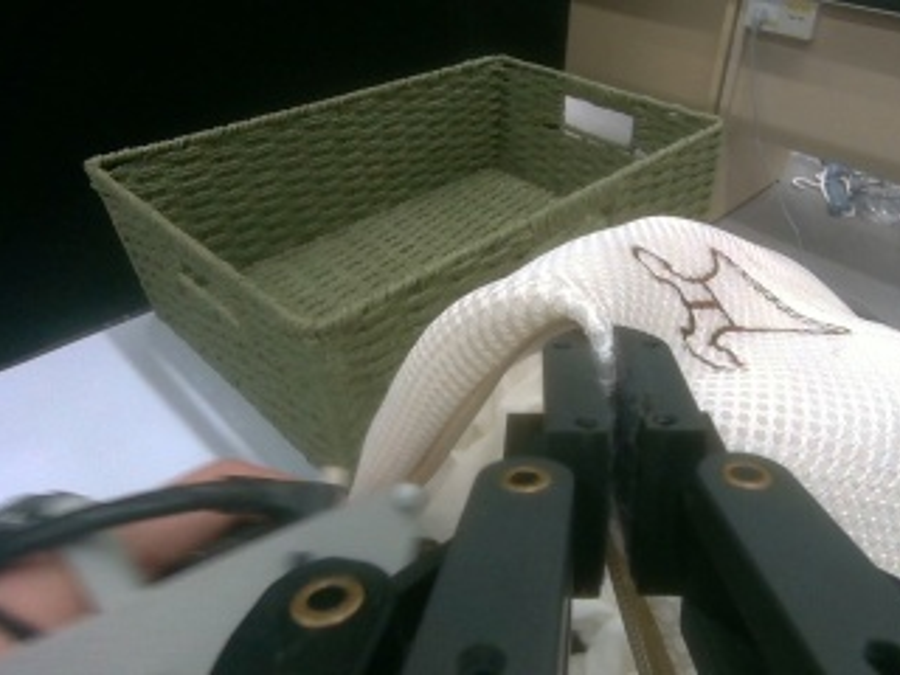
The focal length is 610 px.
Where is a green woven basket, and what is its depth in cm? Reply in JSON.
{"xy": [316, 217], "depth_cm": 51.3}
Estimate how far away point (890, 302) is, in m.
1.511
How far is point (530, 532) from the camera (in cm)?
6.3
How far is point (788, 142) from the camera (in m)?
1.503
